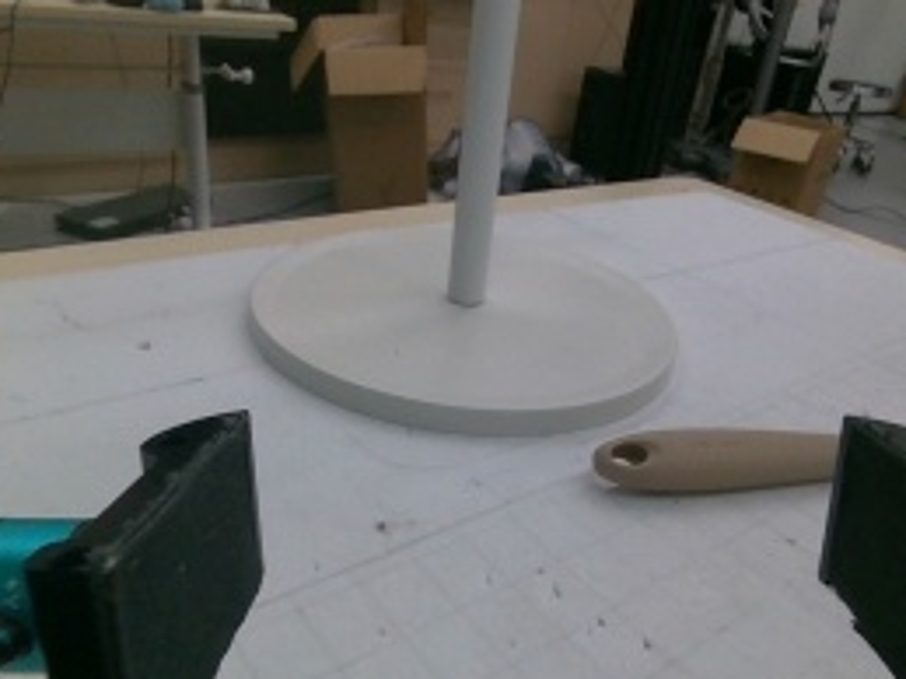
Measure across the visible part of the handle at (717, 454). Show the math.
Actual size ~ 2.2 cm
Opposite edges: (717, 432), (717, 491)
Size in the image = 491 - 432 = 59 px
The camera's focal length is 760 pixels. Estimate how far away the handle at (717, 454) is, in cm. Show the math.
Depth = focal length * actual size / size in the image = 760 * 2.2 / 59 = 28.3 cm
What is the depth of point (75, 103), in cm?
174.8
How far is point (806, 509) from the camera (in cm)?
28.2
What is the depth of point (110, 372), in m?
0.309
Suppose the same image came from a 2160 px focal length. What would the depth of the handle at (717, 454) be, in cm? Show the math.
Depth = focal length * actual size / size in the image = 2160 * 2.2 / 59 = 80.5 cm
